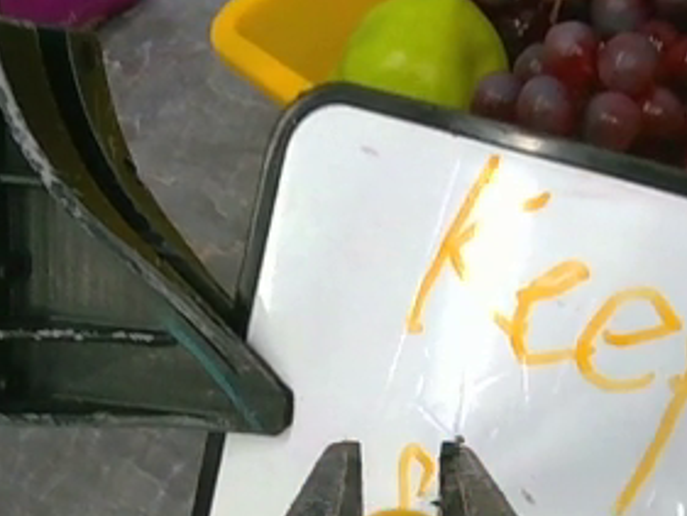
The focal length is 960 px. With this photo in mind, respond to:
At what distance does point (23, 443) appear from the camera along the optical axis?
406mm

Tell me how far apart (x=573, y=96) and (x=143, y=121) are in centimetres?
24.4

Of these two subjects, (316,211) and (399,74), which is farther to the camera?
(399,74)

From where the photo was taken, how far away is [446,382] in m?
0.231

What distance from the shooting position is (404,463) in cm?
23.7

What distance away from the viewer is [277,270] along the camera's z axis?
25.4cm

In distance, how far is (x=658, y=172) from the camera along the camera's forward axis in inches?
8.07

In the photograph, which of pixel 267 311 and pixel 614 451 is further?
pixel 267 311

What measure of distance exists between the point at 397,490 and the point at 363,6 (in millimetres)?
273

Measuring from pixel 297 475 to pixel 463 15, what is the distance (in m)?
0.207

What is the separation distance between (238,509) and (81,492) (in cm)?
14.4

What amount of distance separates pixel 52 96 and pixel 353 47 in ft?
0.514

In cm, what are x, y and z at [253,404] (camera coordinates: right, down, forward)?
(-2.3, 3.9, 25.2)

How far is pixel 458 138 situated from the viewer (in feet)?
0.750

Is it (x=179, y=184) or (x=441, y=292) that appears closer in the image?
(x=441, y=292)

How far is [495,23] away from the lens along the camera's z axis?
40.6 cm

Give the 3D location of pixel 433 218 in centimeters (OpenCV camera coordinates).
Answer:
(2.2, -0.9, 23.2)

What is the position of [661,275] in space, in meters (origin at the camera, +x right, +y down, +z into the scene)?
(0.070, 0.004, 0.205)

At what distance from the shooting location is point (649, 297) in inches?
8.14

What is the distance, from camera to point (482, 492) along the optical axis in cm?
12.0

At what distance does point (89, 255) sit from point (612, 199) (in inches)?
5.18

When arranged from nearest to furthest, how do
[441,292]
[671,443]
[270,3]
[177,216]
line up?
[671,443] → [441,292] → [270,3] → [177,216]

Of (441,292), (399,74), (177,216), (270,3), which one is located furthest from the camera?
(177,216)
